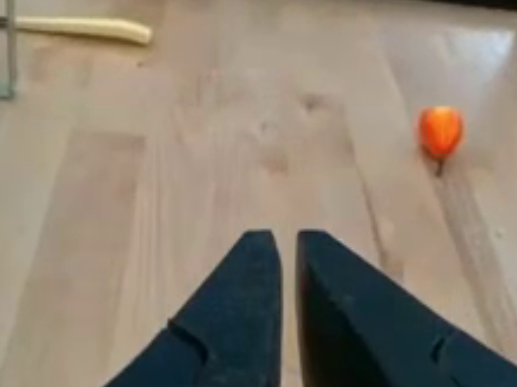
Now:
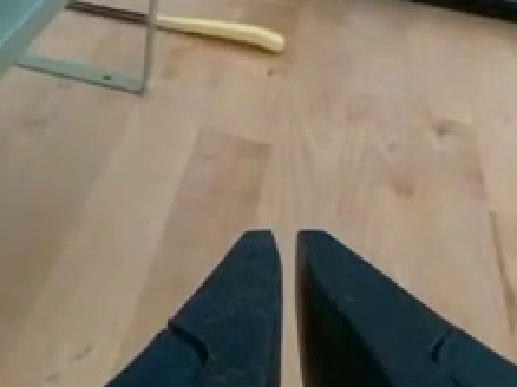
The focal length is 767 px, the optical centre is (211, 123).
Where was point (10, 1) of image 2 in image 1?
out of view
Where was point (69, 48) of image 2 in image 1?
out of view
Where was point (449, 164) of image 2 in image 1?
[320, 136]
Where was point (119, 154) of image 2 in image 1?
out of view
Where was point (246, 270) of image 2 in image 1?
on the gripper
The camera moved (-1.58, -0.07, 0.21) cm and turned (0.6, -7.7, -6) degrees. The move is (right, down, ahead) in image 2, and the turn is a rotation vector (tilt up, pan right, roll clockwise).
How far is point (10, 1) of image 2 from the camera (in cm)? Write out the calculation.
Match in image 1: out of view, so can't triangulate
Depth by eye ≈ 28.6 cm
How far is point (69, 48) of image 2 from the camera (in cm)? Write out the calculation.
Match in image 1: out of view, so can't triangulate
Depth by eye ≈ 56.9 cm
